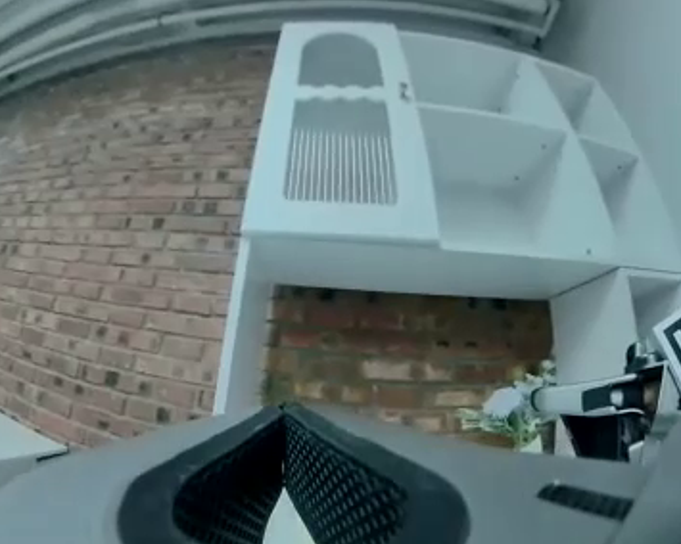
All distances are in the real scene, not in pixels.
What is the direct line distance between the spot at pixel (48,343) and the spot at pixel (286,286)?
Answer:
Around 29.6 inches.
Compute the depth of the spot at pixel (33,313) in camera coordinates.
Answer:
Around 23.5 inches.
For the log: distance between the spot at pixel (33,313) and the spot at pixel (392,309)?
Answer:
Around 42.9 inches.
